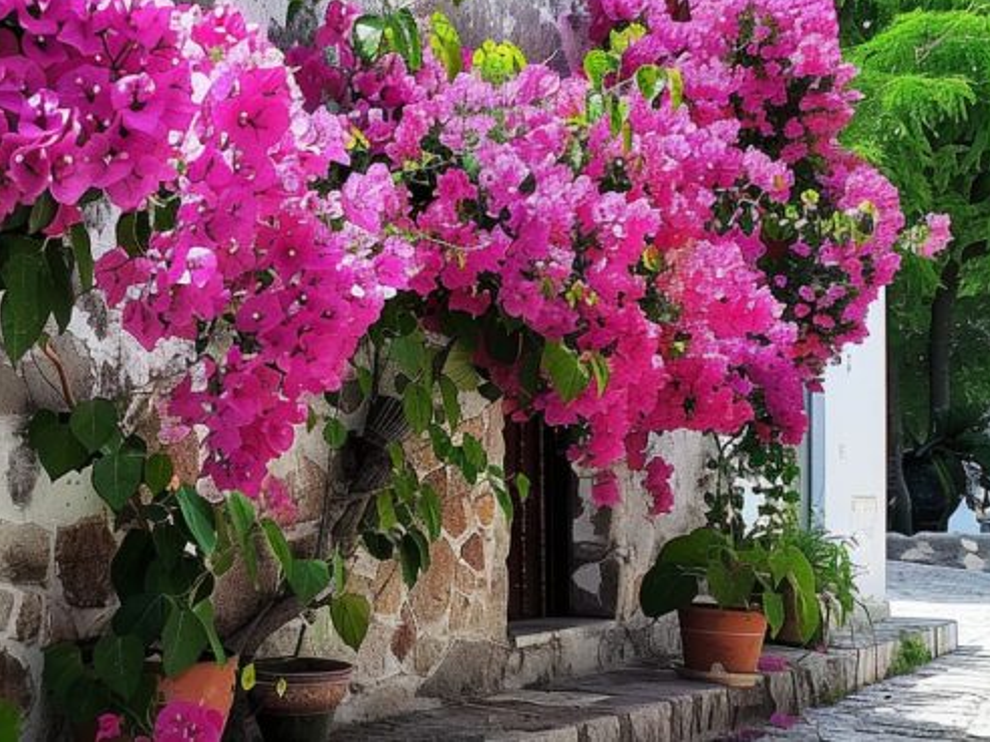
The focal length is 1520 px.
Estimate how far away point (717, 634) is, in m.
6.180
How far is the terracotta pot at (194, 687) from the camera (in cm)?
356.1
